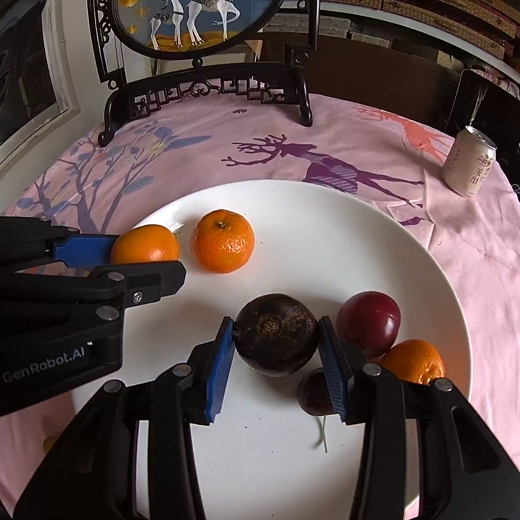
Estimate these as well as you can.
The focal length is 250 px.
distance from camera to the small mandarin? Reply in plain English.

Depth: 105 mm.

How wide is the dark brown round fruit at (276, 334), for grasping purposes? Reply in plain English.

I'd say 41 mm.

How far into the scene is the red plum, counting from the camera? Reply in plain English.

Around 123 mm.

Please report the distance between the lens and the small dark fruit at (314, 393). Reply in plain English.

Looks like 111 mm.

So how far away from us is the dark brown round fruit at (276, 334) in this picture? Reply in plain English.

Roughly 108 mm.

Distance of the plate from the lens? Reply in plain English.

Roughly 190 mm from the viewpoint.

